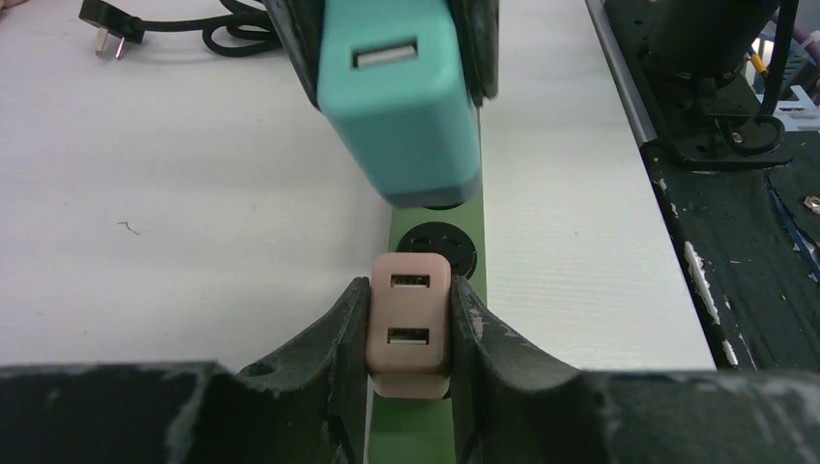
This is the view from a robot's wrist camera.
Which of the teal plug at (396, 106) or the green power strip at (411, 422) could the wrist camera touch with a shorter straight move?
The teal plug
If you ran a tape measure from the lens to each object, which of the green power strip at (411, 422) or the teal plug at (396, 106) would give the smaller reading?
The teal plug
